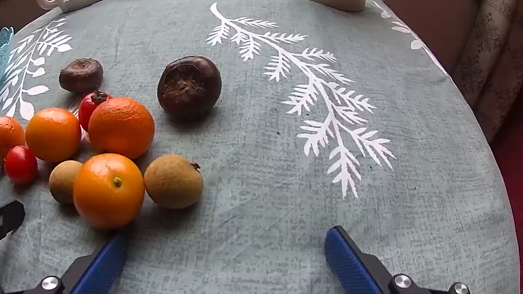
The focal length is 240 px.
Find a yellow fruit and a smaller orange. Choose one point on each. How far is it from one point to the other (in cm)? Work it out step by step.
Yellow fruit: at (173, 181), depth ≈ 10.9 cm
Smaller orange: at (109, 183), depth ≈ 9.5 cm
Offset across the image ≈ 2.6 cm
Depth offset = 10.9 - 9.5 = 1.4 cm
Total distance = sqrt(offset across the image^2 + depth offset^2) = sqrt(2.6^2 + 1.4^2) = 3.0 cm
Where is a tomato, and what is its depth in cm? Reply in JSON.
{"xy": [21, 165], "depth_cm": 12.2}
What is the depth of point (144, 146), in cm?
12.9
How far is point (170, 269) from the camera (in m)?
0.101
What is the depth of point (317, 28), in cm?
22.8
